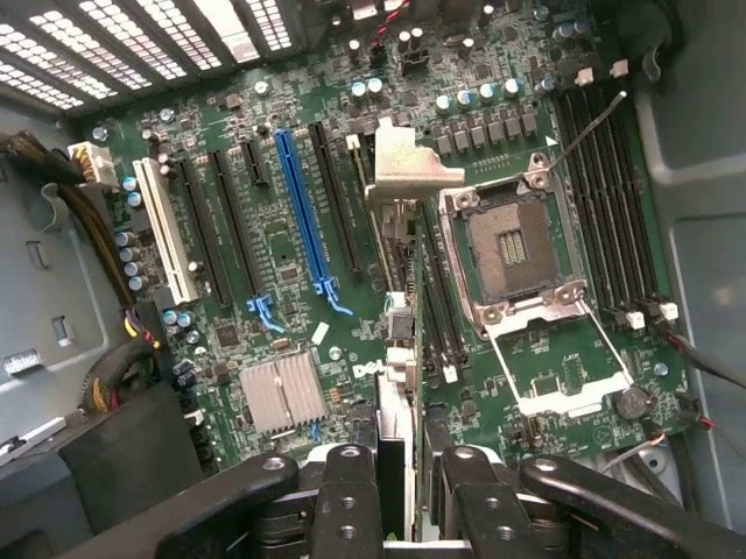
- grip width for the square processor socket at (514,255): 4.9cm
